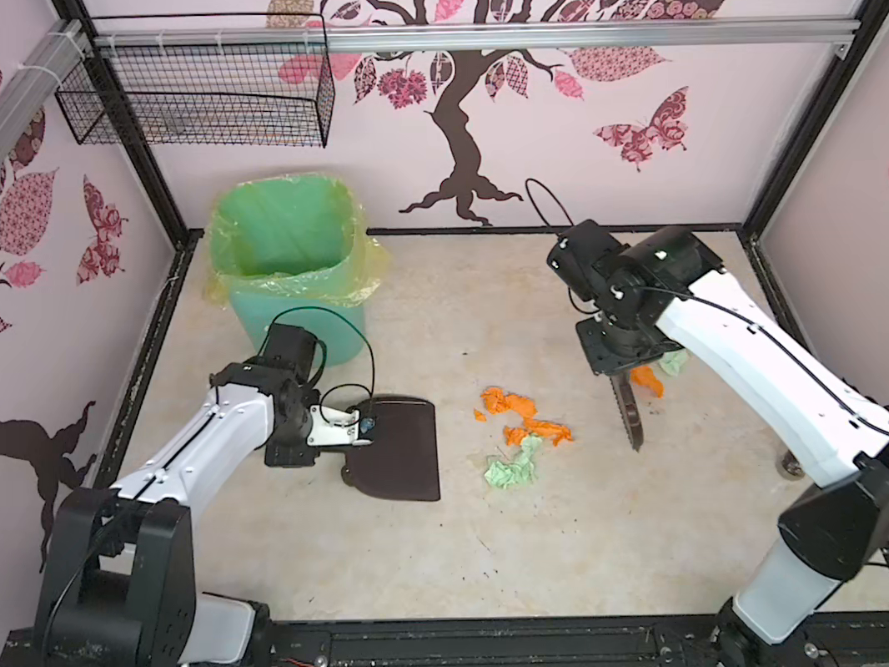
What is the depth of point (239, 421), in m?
0.570
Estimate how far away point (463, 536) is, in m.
0.859
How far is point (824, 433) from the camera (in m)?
0.451
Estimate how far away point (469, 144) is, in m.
1.132
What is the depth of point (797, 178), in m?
1.139
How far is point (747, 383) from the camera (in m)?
0.493
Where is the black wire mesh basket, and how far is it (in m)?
(152, 79), 0.952 m
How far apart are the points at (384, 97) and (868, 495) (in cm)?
87.9
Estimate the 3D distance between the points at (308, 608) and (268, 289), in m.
0.427
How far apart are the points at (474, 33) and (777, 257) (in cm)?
76.2
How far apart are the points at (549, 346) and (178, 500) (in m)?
0.722
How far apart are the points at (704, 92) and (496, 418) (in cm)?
67.1
